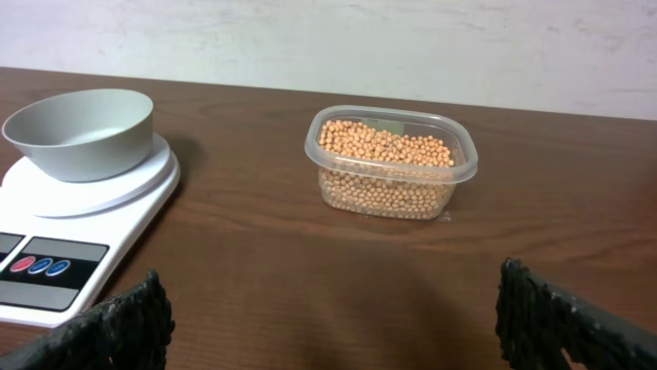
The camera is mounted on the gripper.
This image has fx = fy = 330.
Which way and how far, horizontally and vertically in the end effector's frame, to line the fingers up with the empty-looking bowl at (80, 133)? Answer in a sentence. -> The gripper should go 10.4 in to the left and 1.0 in down.
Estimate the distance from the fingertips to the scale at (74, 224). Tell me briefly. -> Estimated at 11.2 in.
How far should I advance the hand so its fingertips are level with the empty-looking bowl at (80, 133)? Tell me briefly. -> 10.6 in more.
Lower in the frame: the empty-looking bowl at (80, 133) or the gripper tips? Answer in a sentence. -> In the frame, the gripper tips appear lower than the empty-looking bowl at (80, 133).
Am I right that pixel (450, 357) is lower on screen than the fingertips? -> Yes.
